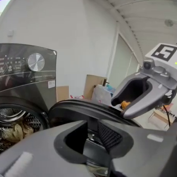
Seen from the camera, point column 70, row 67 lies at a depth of 0.904 m.
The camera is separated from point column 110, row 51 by 1.253 m.
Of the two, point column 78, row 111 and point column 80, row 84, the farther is point column 80, row 84.
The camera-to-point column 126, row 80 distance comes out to 0.140 m.
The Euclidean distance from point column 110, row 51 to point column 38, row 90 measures 1.563 m.
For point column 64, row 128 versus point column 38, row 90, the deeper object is point column 38, row 90.
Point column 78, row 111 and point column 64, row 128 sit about 0.040 m from each other.
